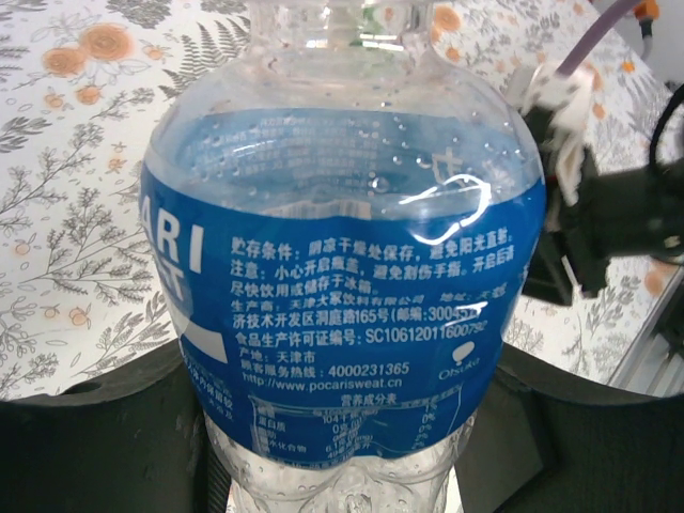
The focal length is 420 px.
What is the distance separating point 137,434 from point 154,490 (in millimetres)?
15

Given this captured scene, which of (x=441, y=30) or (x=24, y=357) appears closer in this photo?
(x=24, y=357)

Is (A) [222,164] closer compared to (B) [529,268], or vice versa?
(A) [222,164]

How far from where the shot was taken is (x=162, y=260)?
0.061m

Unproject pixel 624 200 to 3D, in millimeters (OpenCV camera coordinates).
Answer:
(174, -35, 251)

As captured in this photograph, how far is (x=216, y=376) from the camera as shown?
0.063 meters

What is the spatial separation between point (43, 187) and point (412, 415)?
14.74 inches

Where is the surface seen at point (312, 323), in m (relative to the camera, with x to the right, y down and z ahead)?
(-0.003, 0.008, 0.054)

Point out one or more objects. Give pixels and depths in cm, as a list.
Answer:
- blue-label bottle (342, 246): 5.2 cm

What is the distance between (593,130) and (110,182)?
56.9 centimetres

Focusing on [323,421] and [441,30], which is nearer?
[323,421]

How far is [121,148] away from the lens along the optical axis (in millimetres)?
360

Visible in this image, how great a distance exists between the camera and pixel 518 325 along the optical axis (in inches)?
16.71

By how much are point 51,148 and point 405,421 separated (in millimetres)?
390

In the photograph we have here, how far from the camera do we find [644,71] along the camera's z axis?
24.19 inches

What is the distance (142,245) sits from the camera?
1.124 ft

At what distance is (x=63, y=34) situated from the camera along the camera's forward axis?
1.225ft

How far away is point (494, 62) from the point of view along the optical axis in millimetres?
524
